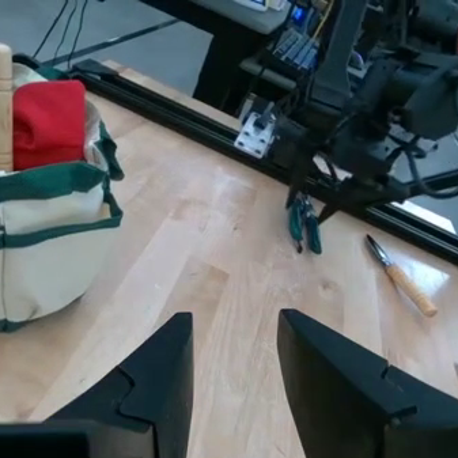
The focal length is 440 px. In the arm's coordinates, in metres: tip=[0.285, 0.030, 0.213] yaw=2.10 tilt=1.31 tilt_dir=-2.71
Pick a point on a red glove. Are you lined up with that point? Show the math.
Red glove: at (45, 122)
Spot straight below the gripper: below the image
Gap right in the image ≈ -0.096 m
Gap up in the image ≈ 0.222 m
Image right, in the arm's axes = (cos(yaw), sin(yaw)) = (cos(2.10), sin(2.10)) = (-0.505, 0.863)
Image up, in the arm's axes = (-sin(yaw), cos(yaw)) = (-0.863, -0.505)
Move = gap right × image right + gap up × image up = -0.096 × (-0.505, 0.863) + 0.222 × (-0.863, -0.505) = (-0.143, -0.195) m
Goal = tip + move = (0.285, 0.030) + (-0.143, -0.195) = (0.142, -0.165) m
Distance to move = √((-0.143)² + (-0.195)²) = 0.242 m
Lined up (within 0.02 m)? 0.242 ≥ 0.02, so no
